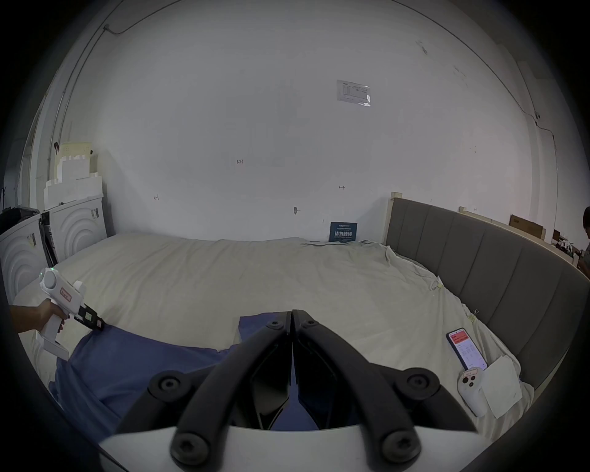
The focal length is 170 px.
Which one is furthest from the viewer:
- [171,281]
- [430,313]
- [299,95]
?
[299,95]

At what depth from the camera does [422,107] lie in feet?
2.651

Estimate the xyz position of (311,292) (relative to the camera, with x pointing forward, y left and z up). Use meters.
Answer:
(0.533, -0.051, -0.176)

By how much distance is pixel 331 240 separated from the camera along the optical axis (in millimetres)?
1085

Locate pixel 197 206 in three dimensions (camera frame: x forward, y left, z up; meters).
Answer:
(0.986, 0.616, 0.187)

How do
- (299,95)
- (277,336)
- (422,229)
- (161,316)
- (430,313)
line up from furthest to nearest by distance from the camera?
1. (299,95)
2. (422,229)
3. (430,313)
4. (161,316)
5. (277,336)

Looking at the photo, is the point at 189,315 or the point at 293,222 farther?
the point at 293,222

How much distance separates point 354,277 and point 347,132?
0.821 m

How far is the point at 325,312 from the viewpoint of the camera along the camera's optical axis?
1.464ft

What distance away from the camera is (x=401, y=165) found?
37.47 inches

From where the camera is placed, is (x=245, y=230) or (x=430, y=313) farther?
(x=245, y=230)

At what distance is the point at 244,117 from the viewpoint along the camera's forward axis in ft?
2.759

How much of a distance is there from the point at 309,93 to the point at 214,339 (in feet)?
3.982

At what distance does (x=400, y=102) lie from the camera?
0.811 metres

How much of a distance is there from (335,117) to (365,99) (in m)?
0.260

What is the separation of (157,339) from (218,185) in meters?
0.880

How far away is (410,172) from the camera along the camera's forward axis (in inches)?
38.00

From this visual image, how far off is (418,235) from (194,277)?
959 millimetres

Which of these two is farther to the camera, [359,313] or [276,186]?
[276,186]

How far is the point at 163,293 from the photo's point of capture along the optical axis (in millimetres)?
441

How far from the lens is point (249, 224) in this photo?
1033 millimetres

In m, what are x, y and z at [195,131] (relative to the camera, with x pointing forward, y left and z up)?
(0.843, 0.617, 0.649)

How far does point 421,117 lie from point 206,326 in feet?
5.346
